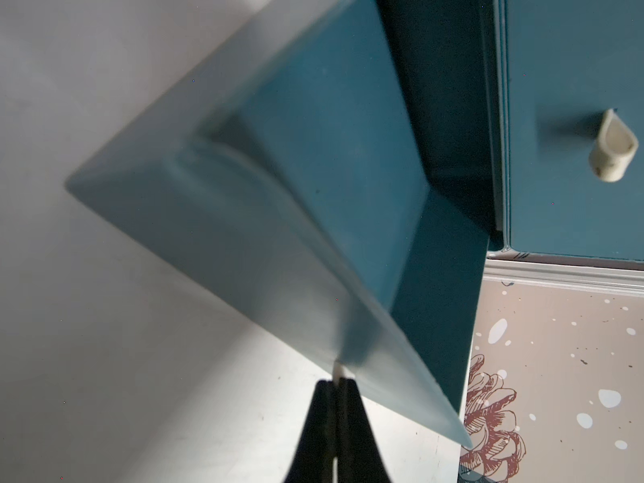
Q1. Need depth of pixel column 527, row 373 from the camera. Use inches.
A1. 22.5 inches

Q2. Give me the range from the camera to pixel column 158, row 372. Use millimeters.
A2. 83 millimeters

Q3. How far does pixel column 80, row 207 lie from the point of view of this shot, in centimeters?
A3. 6.7 centimeters

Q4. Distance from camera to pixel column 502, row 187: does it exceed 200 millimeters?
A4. no

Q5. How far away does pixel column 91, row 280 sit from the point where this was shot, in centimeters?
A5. 7.0 centimeters

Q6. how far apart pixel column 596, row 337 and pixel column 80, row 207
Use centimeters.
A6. 81.2 centimeters

